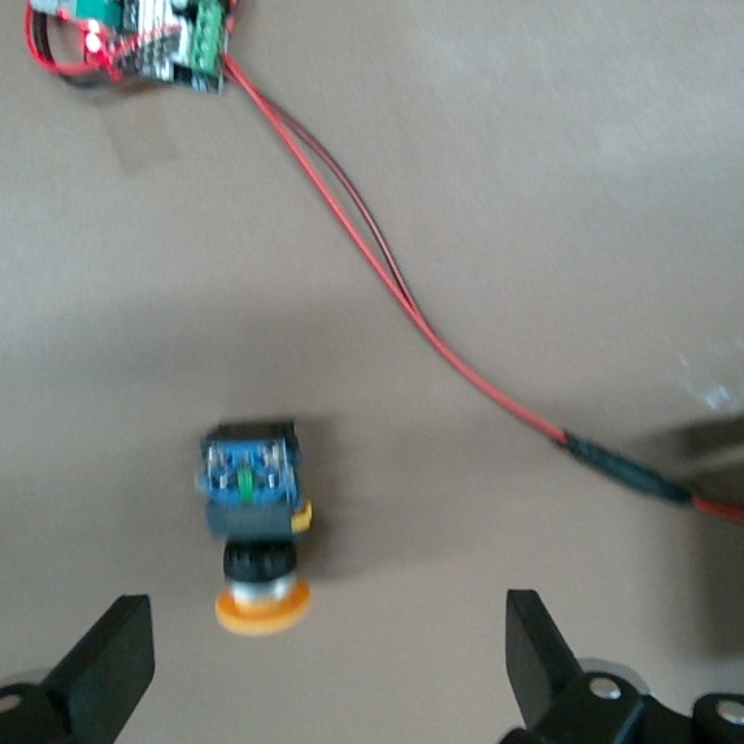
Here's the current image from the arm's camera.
yellow-orange button position in the image: <254, 529>
